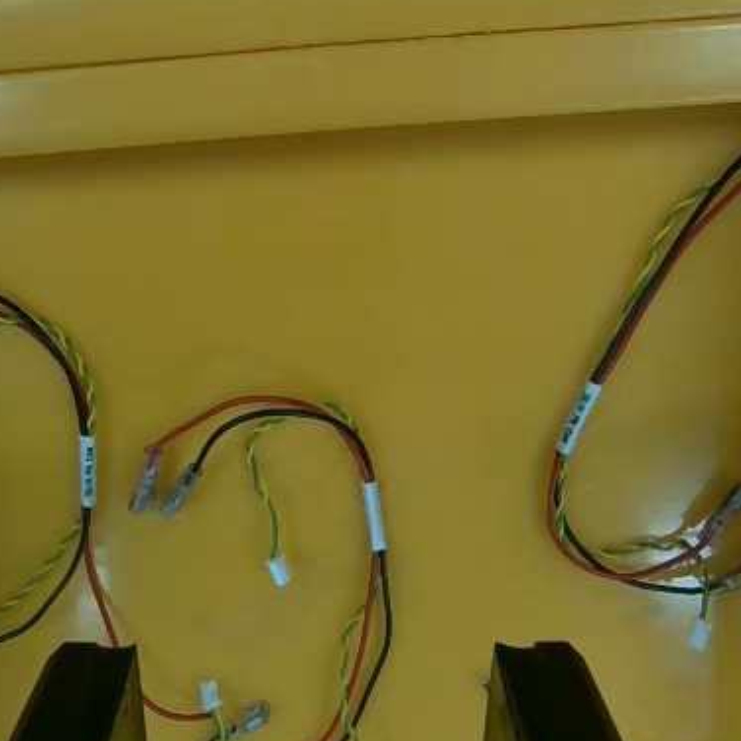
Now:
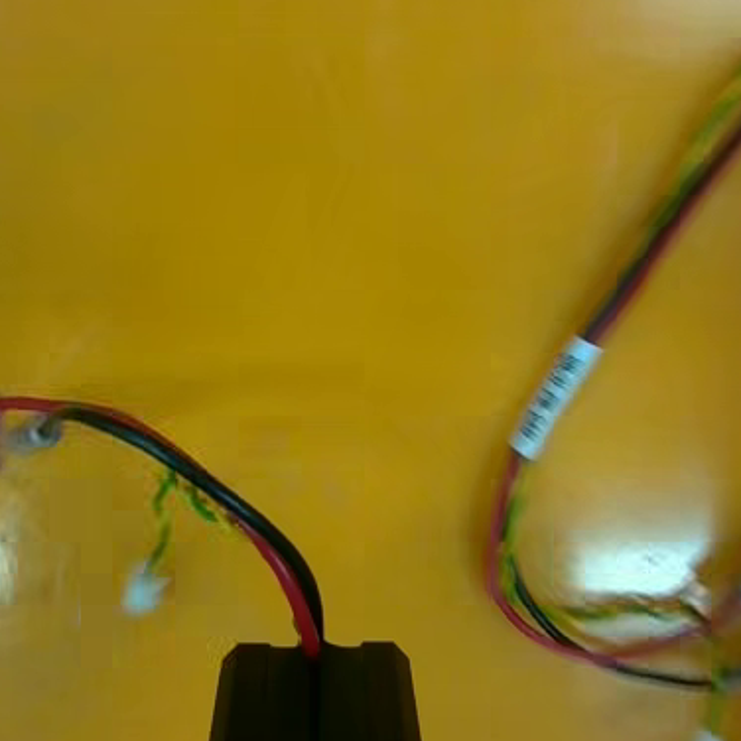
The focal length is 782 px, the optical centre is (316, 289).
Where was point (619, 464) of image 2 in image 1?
[623, 453]
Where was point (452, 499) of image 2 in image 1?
[521, 483]
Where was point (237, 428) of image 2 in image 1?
[388, 451]
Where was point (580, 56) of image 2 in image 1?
[569, 224]
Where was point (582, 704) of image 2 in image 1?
[620, 609]
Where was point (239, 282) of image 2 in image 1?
[384, 367]
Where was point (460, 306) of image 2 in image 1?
[514, 369]
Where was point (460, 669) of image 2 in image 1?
[537, 590]
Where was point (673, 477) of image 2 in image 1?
[658, 459]
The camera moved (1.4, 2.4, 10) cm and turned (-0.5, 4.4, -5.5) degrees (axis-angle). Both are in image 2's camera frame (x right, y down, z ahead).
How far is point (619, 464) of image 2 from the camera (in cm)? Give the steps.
Match in image 1: (623, 453)
Lens distortion: small
Without the rotation = (623, 453) rotated by (0.5, -4.4, 5.5) degrees = (539, 467)
Shift in x = 539 - 619 = -80 px
Pixels from centre = 539 - 316 = 223 px
Depth = (focal length * move right - pixels from centre * move ahead) / shift = (782 * 1.4 - 223 * 10) / (-80) = (1094.8 - 2230) / (-80) = -1135.2 / (-80) = 14.2 cm
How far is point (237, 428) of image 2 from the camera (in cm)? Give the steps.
Match in image 1: (388, 451)
Lens distortion: small
Without the rotation = (388, 451) rotated by (0.5, -4.4, 5.5) degrees = (312, 447)
Shift in x = 312 - 237 = 75 px
Pixels from centre = 312 - 316 = -4 px
Depth = (focal length * move right - pixels from centre * move ahead) / shift = (782 * 1.4 - (-4) * 10) / 75 = (1094.8 - (-40)) / 75 = 1134.8 / 75 = 15.1 cm
